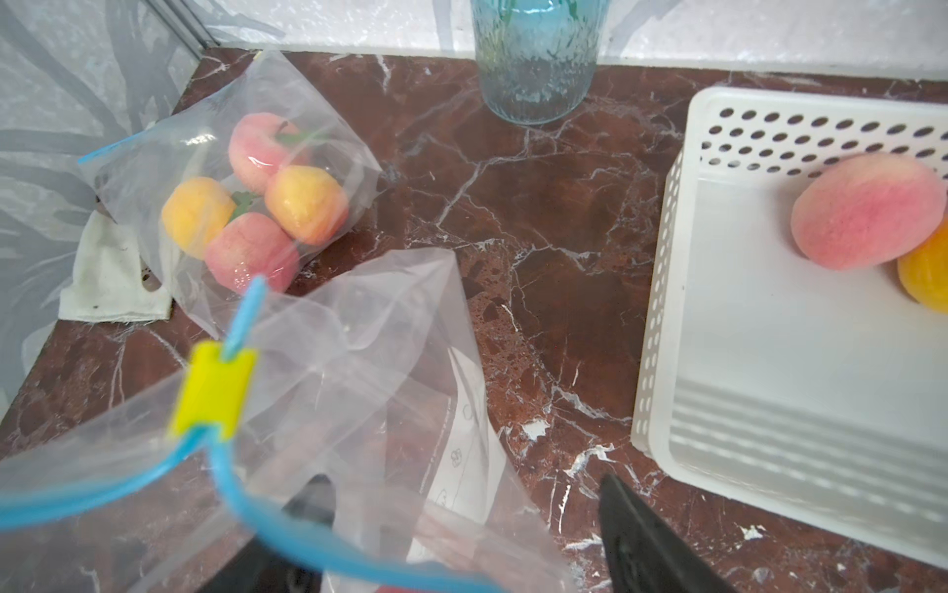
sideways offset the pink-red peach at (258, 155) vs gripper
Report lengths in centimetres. 20.0 left
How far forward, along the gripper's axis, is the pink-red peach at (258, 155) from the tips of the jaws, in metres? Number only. 0.280
